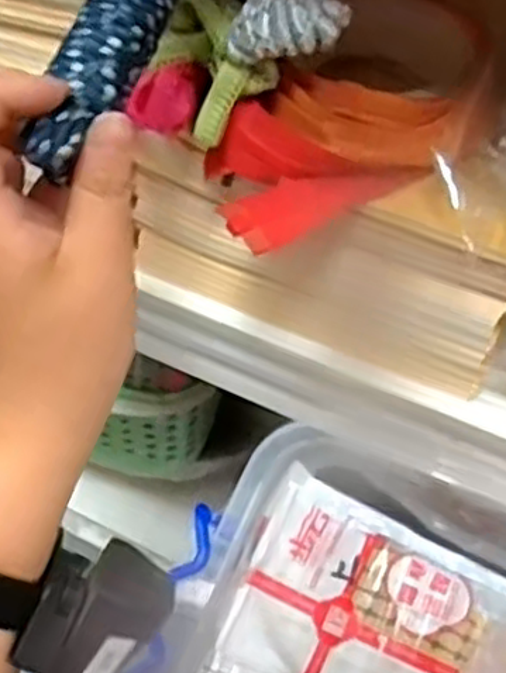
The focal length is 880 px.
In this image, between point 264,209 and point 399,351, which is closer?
point 264,209

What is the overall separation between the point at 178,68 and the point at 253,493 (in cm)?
22.6

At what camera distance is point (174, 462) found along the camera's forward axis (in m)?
0.81

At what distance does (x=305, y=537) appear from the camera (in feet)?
1.59

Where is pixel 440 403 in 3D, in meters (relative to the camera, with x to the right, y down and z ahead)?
(0.093, 0.033, 0.454)

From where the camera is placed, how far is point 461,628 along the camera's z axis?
501 millimetres

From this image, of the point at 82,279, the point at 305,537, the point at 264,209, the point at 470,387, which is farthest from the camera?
the point at 305,537

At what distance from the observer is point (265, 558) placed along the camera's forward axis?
1.575 ft

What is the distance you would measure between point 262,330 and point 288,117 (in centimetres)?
12.2

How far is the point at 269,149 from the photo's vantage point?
385 mm

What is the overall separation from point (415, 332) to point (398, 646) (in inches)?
7.10

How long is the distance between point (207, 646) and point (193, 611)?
0.064 feet

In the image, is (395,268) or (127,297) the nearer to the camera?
(127,297)

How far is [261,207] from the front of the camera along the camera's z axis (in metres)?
0.38

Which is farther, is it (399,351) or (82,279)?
(399,351)

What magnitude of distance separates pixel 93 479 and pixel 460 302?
545 millimetres

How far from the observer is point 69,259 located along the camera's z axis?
0.956 feet

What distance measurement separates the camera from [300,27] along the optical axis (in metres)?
0.34

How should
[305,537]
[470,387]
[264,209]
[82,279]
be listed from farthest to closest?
[305,537] > [470,387] > [264,209] > [82,279]

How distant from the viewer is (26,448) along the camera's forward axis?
0.30 metres

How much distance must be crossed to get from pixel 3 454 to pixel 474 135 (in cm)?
22.8

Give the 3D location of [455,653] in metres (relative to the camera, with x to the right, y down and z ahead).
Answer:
(0.110, 0.173, 0.498)

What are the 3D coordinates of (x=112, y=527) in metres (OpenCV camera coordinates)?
(-0.141, 0.191, 0.873)
